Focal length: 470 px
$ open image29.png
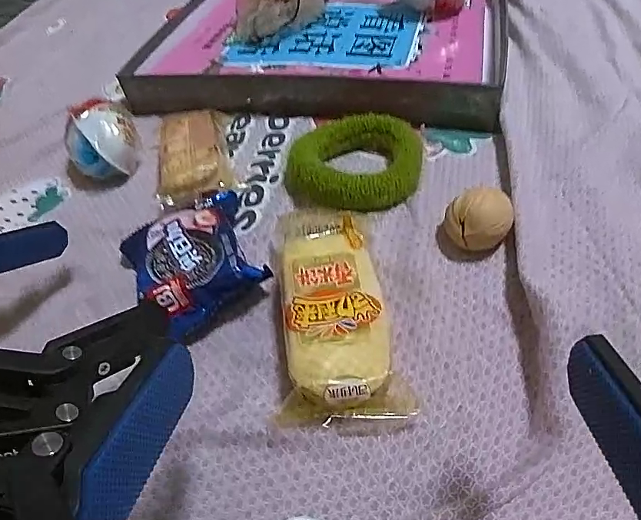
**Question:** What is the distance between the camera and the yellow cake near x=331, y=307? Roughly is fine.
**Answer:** Approx. 18 centimeters

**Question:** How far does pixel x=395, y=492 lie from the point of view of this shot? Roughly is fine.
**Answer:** Approx. 16 centimeters

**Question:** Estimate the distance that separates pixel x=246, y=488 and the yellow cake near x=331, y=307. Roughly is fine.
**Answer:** Approx. 8 centimeters

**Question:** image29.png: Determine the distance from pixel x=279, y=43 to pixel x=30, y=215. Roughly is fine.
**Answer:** Approx. 25 centimeters

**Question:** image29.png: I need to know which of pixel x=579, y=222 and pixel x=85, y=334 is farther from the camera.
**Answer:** Pixel x=579, y=222

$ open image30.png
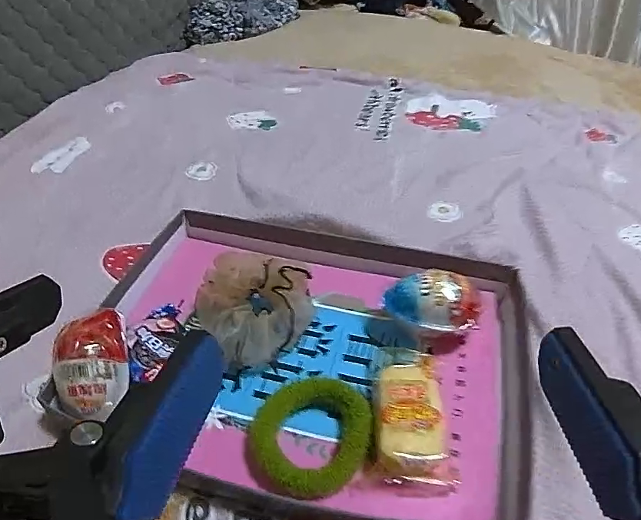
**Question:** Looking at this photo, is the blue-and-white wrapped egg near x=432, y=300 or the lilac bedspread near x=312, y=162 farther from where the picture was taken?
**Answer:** The lilac bedspread

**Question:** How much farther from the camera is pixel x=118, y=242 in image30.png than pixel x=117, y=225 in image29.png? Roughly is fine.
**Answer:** 16 centimeters

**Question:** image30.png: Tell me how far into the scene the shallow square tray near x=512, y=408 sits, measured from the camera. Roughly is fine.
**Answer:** Approx. 29 centimeters

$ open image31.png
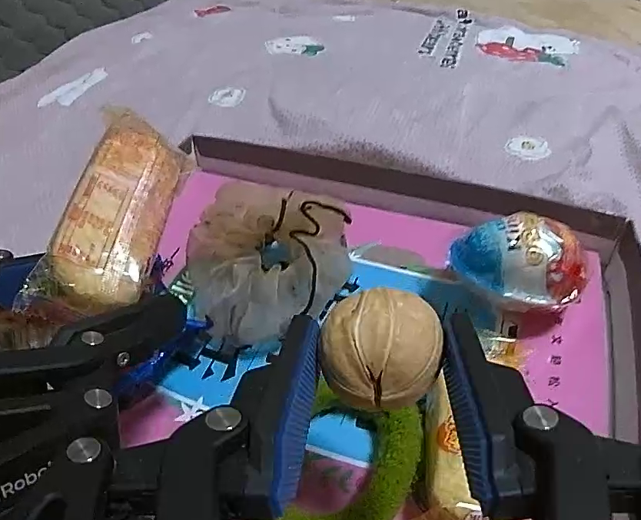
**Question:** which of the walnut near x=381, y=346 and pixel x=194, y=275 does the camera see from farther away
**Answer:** Pixel x=194, y=275

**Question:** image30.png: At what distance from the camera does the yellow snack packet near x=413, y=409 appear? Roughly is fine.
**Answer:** Approx. 27 centimeters

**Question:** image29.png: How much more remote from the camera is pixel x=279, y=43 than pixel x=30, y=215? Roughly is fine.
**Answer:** Approx. 10 centimeters

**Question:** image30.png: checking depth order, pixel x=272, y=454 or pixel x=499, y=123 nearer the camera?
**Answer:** Pixel x=272, y=454

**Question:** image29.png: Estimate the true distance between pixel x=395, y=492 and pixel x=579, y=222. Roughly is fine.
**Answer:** Approx. 16 centimeters

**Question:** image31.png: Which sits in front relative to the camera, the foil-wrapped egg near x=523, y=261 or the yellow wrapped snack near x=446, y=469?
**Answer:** The yellow wrapped snack

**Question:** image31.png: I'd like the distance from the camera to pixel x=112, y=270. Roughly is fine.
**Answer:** Approx. 15 centimeters

